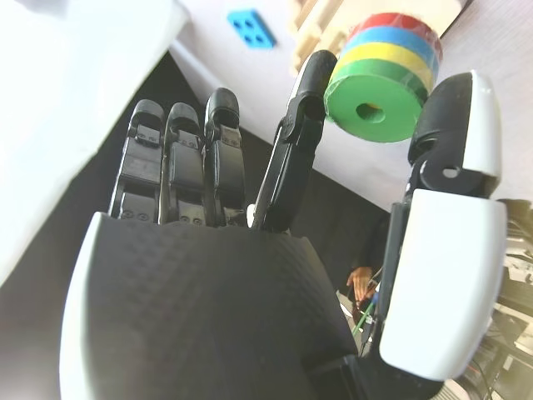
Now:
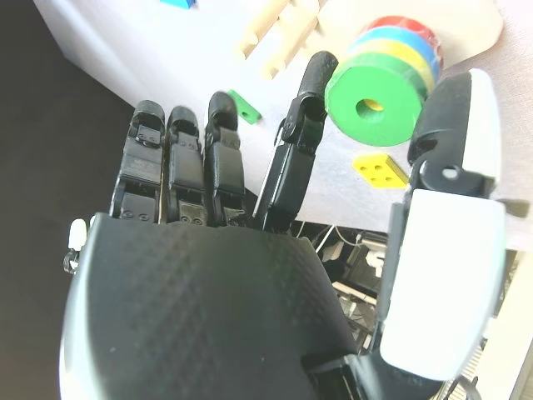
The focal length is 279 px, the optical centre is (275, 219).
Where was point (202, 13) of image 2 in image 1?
[286, 49]
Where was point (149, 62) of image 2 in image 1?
[255, 93]
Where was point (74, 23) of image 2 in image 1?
[205, 76]
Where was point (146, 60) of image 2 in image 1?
[253, 91]
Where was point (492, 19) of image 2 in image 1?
out of view
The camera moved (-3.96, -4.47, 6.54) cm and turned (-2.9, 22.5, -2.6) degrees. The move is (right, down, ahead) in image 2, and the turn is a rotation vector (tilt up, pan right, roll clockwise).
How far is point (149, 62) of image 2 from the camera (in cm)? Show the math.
Match in image 1: (255, 93)
Lens distortion: small
With the camera's turn undone = (255, 93) rotated by (2.9, -22.5, 2.6) degrees = (140, 56)
Shift in x = 140 - 149 = -9 px, too small to triangulate
Estimated depth ≈ 37.9 cm
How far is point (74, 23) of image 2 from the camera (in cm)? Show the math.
Match in image 1: (205, 76)
Lens distortion: too large to triangulate
Estimated depth ≈ 38.8 cm
